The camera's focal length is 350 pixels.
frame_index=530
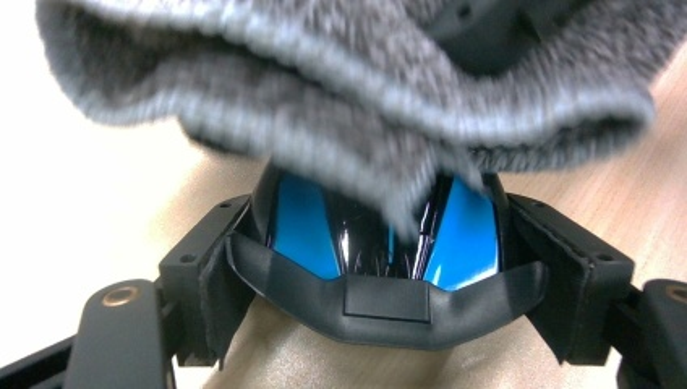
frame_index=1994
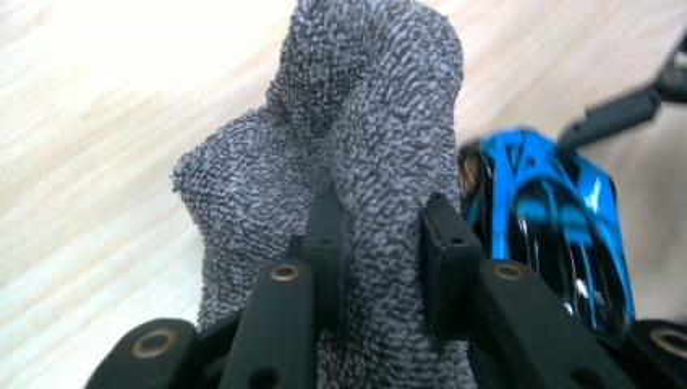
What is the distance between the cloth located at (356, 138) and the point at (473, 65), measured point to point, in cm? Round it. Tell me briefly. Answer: Around 16 cm.
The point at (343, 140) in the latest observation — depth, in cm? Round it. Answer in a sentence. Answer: The point at (343, 140) in the latest observation sits about 9 cm away.
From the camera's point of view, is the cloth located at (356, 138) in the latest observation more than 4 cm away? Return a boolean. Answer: true
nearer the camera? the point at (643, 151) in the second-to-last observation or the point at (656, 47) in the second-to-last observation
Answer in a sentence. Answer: The point at (656, 47) in the second-to-last observation is closer.
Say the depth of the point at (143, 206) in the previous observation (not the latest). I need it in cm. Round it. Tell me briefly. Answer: Looks like 11 cm.
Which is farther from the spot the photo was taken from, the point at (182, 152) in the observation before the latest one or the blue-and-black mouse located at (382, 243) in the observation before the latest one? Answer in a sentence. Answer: The point at (182, 152) in the observation before the latest one sits farther back.
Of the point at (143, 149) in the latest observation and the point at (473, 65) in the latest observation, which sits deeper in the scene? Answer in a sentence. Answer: The point at (473, 65) in the latest observation is further.
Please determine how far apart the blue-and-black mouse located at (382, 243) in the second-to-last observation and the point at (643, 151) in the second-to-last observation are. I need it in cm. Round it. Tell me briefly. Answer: Looks like 13 cm.
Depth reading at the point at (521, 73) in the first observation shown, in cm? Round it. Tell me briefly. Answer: Roughly 7 cm.
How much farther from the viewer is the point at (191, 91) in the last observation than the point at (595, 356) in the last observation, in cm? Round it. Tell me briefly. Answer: Approximately 12 cm.
